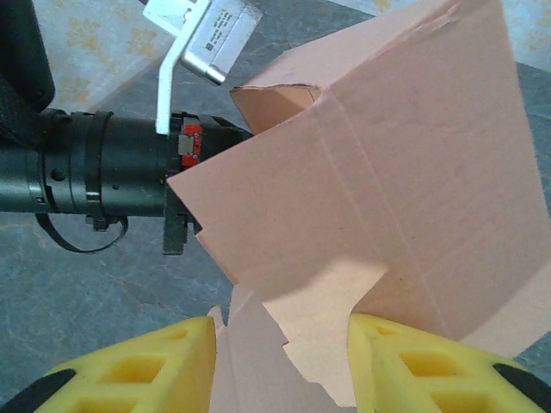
What is the separation between the fingertips and the paper box at pixel (381, 195) (cm)? No need to be exact. Format: JSON
Answer: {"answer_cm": 5}
